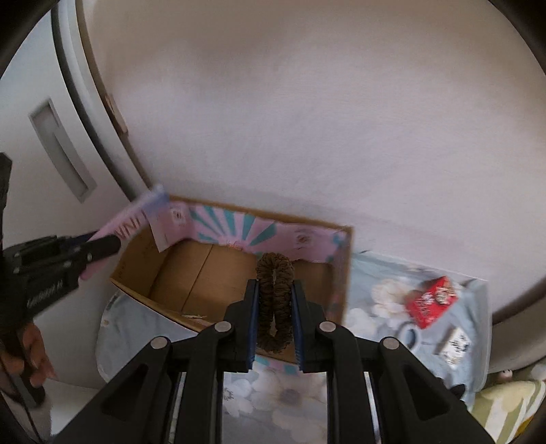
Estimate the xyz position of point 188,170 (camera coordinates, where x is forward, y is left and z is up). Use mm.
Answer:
(302, 136, 91)

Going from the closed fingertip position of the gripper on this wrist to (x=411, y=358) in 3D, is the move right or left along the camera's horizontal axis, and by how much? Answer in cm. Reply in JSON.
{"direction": "right", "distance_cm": 4.7}

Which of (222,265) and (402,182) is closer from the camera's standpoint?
(402,182)

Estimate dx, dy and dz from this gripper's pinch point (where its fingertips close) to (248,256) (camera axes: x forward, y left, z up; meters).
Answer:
(0.205, 0.044, -0.009)

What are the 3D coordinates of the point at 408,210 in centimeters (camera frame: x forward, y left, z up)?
(21.1, -15.8, 2.1)

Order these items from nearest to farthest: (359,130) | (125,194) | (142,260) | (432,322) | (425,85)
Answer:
(425,85) → (359,130) → (432,322) → (142,260) → (125,194)

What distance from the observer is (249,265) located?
324 mm

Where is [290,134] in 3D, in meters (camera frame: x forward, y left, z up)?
(0.203, -0.016, 0.098)

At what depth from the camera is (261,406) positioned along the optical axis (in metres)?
0.198

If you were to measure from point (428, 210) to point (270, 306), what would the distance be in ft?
0.695

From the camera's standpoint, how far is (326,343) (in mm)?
69

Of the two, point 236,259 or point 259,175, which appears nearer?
point 259,175

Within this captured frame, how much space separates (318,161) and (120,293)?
408 mm

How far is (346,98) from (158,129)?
0.845 ft

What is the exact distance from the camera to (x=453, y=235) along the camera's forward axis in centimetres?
19.9

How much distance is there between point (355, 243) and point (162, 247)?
1.051 feet

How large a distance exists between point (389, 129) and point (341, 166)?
0.068 m

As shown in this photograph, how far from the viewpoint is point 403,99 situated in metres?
0.129

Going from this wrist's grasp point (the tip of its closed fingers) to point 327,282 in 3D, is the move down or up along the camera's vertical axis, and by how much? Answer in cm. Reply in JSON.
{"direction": "down", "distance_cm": 4.2}

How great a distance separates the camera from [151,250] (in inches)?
12.48

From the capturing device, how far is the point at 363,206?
0.238 metres

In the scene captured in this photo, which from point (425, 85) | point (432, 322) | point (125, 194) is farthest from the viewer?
point (125, 194)

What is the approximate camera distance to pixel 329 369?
6.2 centimetres

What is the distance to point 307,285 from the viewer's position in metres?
0.296

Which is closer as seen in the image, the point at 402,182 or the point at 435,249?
the point at 402,182

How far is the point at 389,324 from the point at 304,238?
17.8 centimetres

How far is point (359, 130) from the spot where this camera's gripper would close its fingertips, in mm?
156
